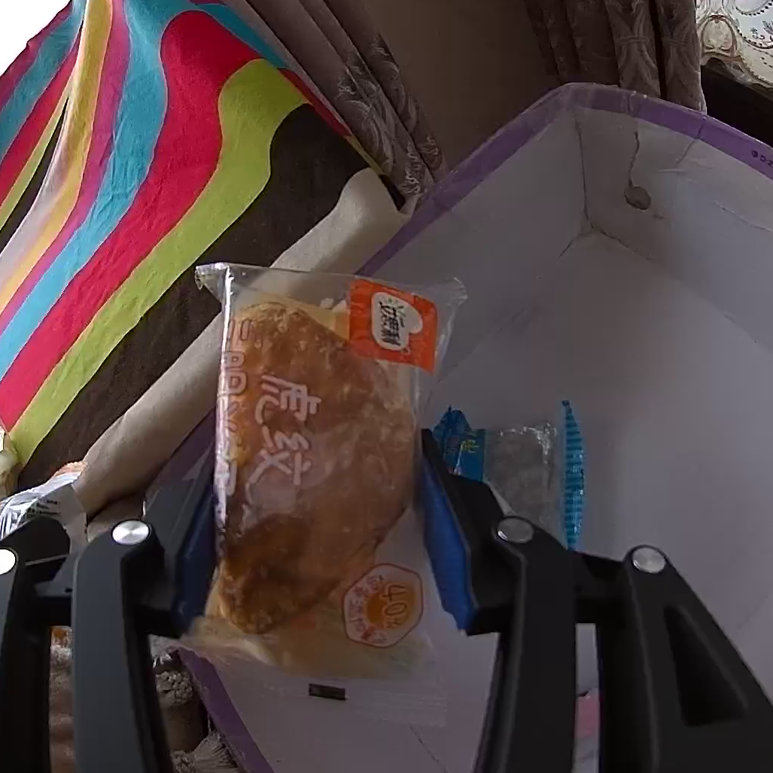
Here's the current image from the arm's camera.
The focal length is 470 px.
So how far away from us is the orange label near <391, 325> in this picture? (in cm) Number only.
12.1
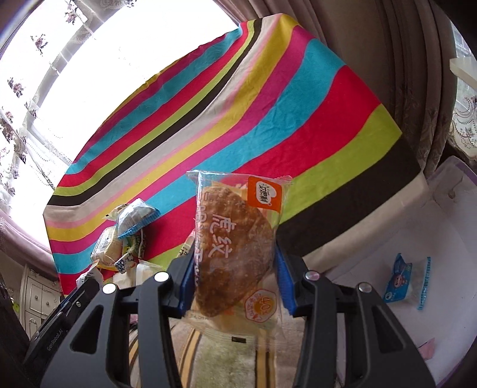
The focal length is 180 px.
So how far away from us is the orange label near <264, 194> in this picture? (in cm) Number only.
11.7
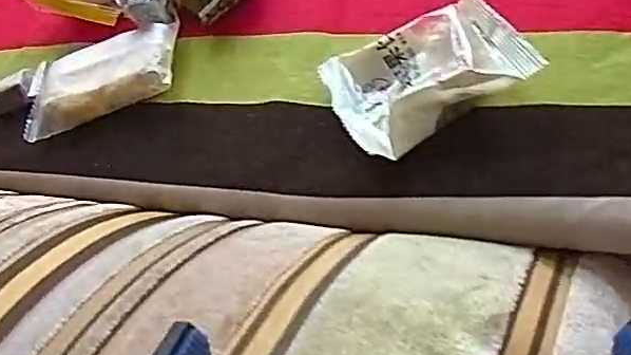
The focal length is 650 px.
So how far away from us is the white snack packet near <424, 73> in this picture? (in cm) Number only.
24.4
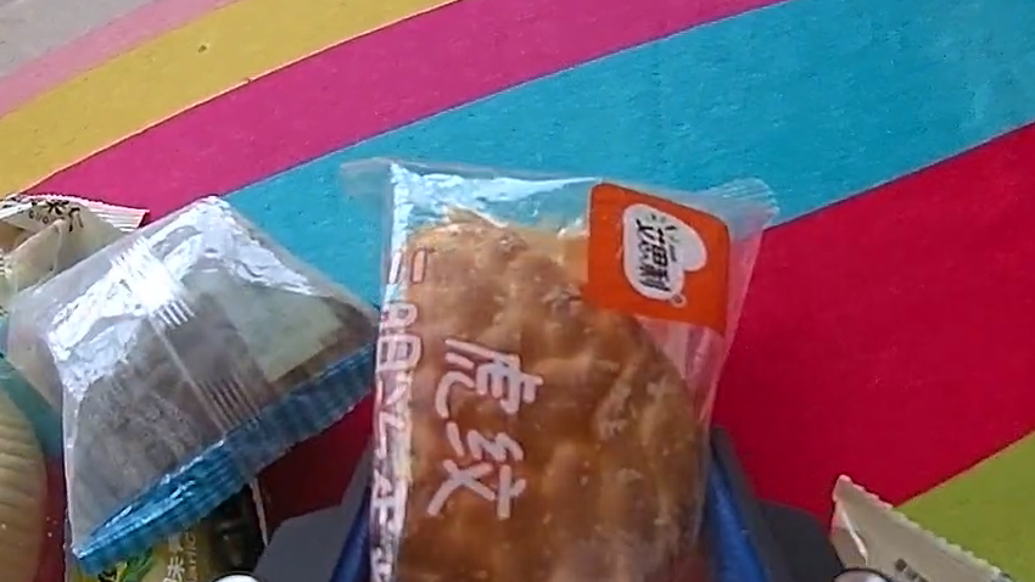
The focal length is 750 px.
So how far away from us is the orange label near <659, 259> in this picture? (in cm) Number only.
11.7
